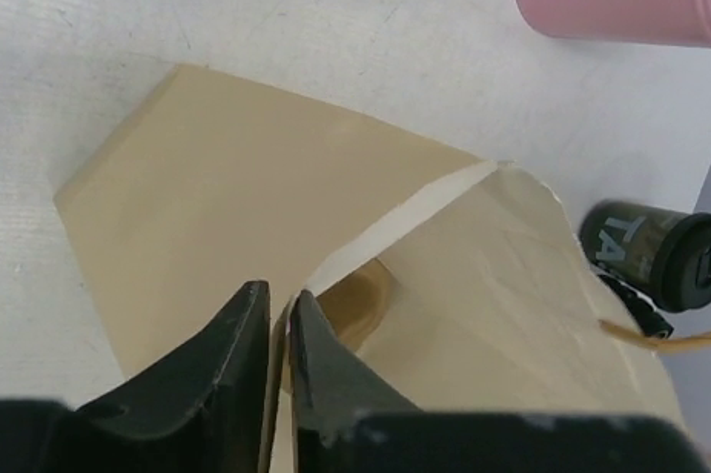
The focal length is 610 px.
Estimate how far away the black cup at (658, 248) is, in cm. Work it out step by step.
Physical span ~ 7.7 cm
Endpoints: (651, 298), (664, 209)
Span in pixels = sqrt((664 - 651)**2 + (298 - 209)**2) = 90 px
Distance from the camera = focal length * physical span / span in pixels = 610 * 7.7 / 90 = 52.2 cm
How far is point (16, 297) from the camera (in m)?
0.356
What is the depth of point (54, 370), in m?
0.381
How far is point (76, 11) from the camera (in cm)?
32.3
